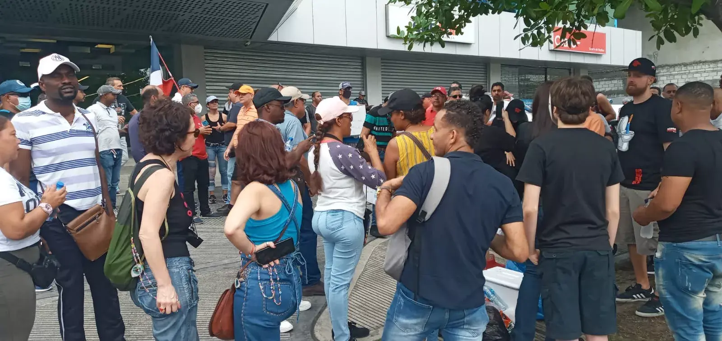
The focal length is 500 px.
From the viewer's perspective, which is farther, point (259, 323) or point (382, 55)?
point (382, 55)

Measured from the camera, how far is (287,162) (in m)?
2.83

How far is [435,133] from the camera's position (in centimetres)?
254

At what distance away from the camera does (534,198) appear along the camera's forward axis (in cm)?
278

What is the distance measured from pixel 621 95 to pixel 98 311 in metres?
26.2

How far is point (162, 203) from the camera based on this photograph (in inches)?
99.0

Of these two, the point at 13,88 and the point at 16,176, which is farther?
the point at 13,88

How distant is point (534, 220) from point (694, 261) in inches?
44.8

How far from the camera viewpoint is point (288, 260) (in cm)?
278

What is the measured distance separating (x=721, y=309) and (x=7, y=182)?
4.27 meters

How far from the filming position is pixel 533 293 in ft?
10.7

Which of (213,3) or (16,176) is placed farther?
(213,3)

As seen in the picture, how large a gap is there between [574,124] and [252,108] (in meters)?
4.57

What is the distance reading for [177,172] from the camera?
8055 millimetres

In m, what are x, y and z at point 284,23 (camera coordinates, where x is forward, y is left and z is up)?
(13.00, 2.00, 3.83)

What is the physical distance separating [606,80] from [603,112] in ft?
69.9

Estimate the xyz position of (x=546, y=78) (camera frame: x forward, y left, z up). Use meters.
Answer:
(21.64, -8.07, 4.01)

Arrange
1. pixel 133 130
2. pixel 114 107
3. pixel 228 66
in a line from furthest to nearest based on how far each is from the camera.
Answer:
pixel 228 66 > pixel 114 107 > pixel 133 130

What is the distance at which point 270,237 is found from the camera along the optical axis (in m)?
2.74

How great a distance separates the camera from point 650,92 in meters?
4.62

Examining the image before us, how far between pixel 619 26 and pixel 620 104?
463 inches

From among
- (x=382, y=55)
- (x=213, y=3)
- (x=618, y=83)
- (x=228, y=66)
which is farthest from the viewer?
(x=618, y=83)

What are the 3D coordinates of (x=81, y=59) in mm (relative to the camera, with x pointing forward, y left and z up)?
(11844, 6637, 2645)
